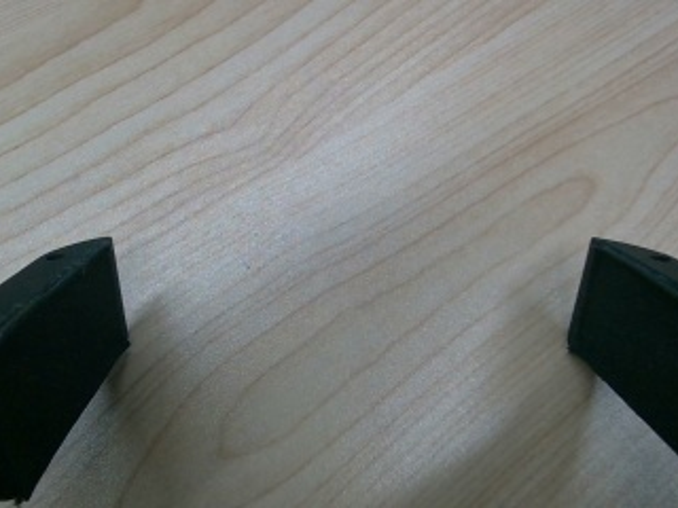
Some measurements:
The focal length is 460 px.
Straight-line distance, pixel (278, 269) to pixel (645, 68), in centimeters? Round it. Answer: 12 cm
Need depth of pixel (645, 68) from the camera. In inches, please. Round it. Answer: 5 in
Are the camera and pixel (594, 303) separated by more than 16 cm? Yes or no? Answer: no
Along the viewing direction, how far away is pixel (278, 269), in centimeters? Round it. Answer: 10 cm
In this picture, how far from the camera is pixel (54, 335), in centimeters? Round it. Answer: 6 cm
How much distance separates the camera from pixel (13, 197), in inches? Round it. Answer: 4 in
